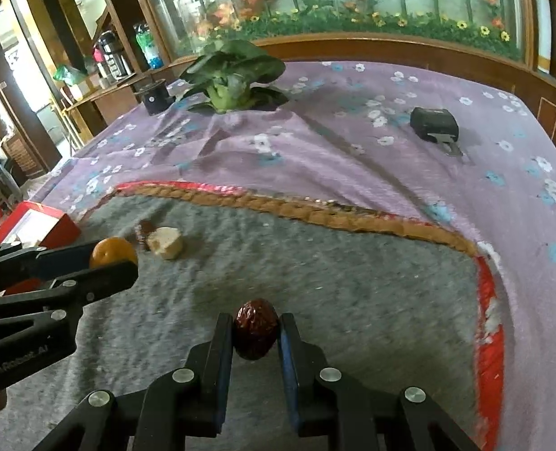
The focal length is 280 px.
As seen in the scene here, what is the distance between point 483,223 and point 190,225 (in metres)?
0.245

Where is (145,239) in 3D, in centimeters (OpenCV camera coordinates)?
(-11.0, 1.0, 21.2)

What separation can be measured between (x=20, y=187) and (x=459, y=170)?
190.57 inches

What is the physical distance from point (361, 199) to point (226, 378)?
0.171m

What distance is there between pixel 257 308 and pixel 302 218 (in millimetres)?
104

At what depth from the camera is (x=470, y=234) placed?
0.174 metres

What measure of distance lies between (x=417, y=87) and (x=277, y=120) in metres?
0.265

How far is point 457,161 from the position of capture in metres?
0.237

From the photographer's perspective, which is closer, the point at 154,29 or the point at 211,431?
the point at 211,431

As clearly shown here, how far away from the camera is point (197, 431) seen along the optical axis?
5.7 cm

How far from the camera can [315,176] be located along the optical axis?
0.244 metres

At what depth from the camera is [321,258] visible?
18.1 centimetres

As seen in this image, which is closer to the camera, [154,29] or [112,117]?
[154,29]

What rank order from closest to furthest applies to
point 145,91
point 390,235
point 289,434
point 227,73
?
point 289,434
point 390,235
point 227,73
point 145,91

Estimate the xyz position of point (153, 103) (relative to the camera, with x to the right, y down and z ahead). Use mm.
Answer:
(-254, -264, 502)

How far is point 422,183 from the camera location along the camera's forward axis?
0.222m

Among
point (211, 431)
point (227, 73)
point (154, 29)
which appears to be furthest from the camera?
point (154, 29)

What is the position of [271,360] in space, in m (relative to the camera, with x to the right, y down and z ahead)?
(-0.003, 0.074, 0.140)

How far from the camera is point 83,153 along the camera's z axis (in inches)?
18.33

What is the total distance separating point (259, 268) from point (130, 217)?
6.32 inches

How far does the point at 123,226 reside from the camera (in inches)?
9.71

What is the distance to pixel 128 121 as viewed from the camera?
1.750ft

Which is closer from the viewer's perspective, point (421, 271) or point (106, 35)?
point (421, 271)
